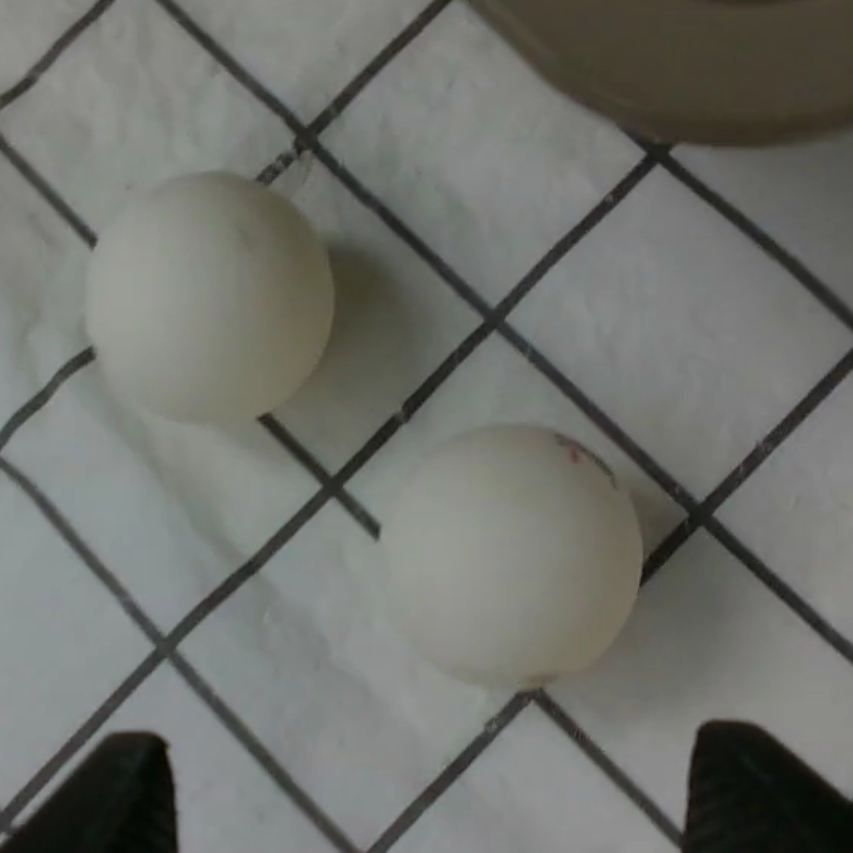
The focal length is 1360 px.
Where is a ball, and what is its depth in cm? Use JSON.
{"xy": [206, 288], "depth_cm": 20.9}
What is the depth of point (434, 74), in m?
0.249
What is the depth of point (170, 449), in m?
0.244
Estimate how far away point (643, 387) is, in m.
0.237
